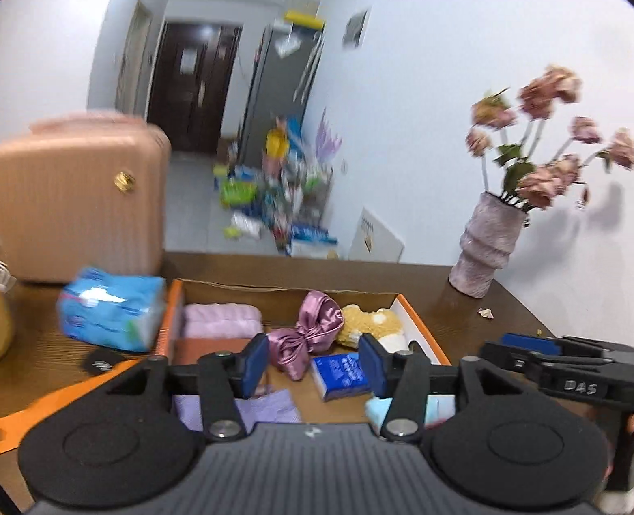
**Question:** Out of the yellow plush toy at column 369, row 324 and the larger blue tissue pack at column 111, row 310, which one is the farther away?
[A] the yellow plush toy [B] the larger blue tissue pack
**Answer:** A

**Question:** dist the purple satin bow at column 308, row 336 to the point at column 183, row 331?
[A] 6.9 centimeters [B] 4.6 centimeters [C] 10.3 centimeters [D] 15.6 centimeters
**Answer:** D

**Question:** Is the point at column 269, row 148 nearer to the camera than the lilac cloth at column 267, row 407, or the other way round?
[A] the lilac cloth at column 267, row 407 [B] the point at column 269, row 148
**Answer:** A

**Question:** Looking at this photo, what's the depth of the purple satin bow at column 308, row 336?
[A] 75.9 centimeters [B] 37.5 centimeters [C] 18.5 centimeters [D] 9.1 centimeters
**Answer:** B

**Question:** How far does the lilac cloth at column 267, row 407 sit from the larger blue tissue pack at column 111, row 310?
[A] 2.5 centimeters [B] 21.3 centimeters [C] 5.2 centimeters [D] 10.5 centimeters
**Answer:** B

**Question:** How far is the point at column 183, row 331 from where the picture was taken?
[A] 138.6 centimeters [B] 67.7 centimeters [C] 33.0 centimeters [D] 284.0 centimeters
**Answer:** C

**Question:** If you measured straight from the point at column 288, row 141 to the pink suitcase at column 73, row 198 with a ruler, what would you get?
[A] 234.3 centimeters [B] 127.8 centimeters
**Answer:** A

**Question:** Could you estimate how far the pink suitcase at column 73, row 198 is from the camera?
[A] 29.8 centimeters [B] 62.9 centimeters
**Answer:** A

